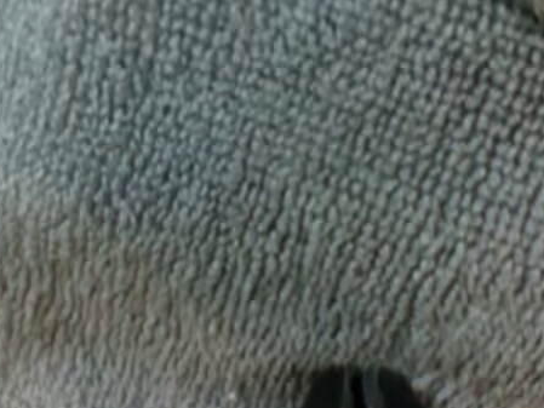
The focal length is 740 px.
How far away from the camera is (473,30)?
104 millimetres

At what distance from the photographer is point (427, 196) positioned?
110mm

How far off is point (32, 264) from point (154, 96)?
0.118 ft

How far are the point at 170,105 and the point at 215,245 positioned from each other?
0.91 inches

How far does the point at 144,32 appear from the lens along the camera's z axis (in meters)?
0.11

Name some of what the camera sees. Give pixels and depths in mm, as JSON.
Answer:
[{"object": "cloth", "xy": [337, 288], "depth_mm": 116}]

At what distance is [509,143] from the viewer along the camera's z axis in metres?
0.11

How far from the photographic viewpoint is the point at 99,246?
123mm

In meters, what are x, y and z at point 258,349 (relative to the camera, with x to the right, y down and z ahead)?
(-0.002, 0.024, 0.122)

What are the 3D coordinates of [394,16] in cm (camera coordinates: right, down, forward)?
(1.7, -2.7, 10.5)

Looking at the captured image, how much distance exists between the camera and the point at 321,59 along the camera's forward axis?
0.11 meters

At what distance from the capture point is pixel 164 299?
124 mm

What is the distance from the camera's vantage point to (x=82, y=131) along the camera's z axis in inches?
4.57
